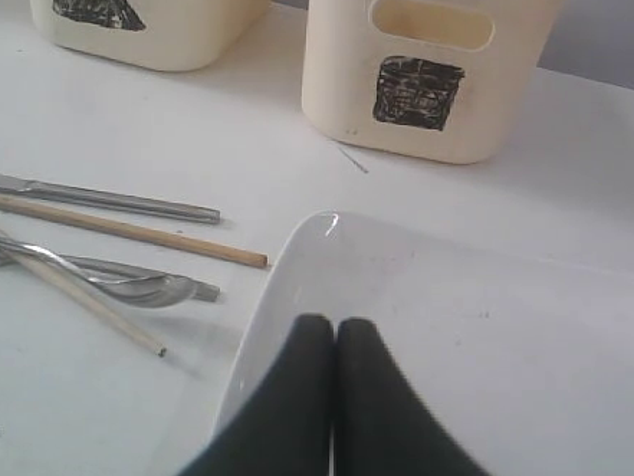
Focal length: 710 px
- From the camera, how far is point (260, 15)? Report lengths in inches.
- Point (260, 15) sits about 27.3 in away.
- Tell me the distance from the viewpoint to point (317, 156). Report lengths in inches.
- Its depth is about 20.0 in.
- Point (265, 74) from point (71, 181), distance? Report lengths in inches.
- Estimated: 8.7 in.
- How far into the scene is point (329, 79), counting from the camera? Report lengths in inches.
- The camera is 19.6 in from point (329, 79).
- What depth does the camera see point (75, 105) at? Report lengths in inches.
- Close to 20.1 in.
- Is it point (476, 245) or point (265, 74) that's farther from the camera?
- point (265, 74)
